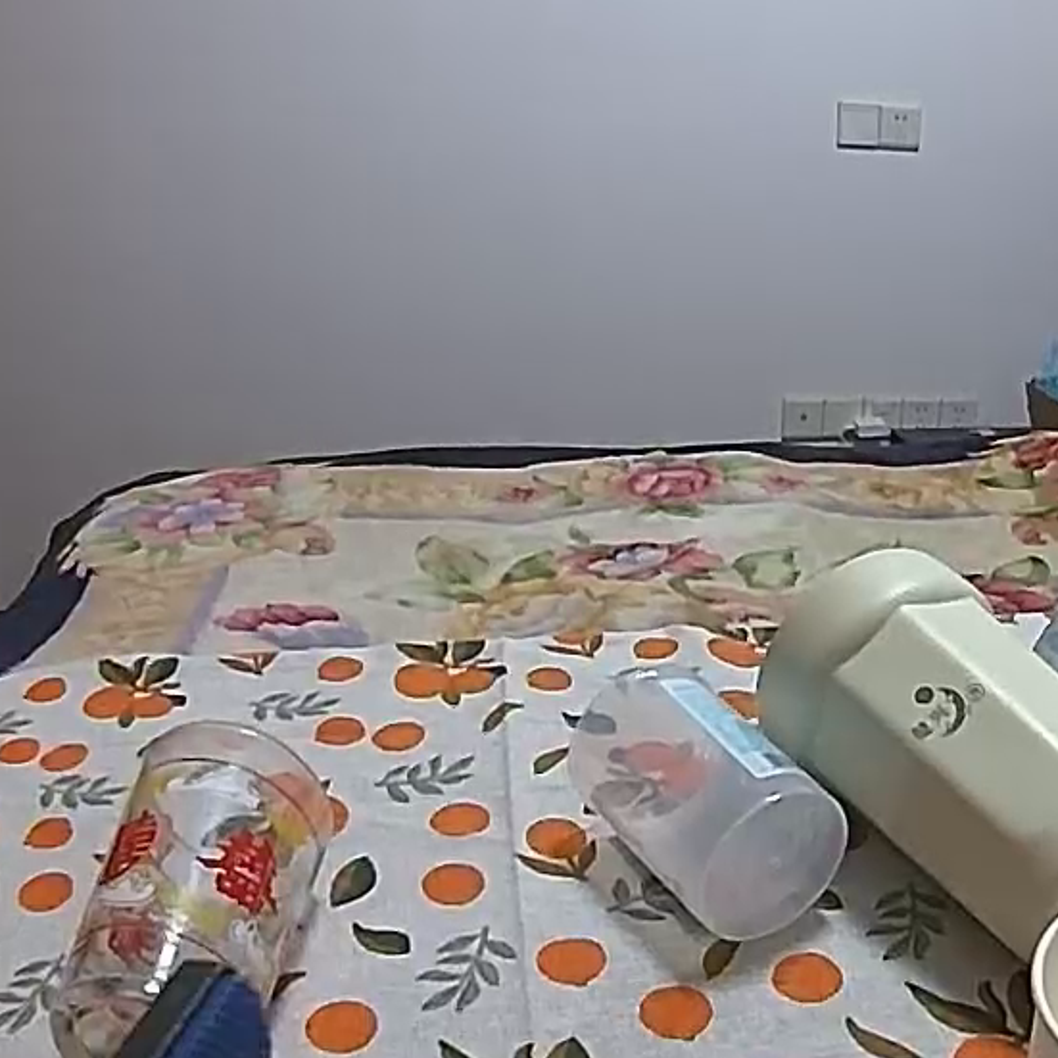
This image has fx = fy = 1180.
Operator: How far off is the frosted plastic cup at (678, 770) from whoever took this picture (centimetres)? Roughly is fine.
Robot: Looks like 35 cm.
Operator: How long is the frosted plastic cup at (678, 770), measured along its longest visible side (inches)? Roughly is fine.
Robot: around 4 in
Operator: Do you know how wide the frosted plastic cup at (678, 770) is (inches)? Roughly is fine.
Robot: 2 in or so.
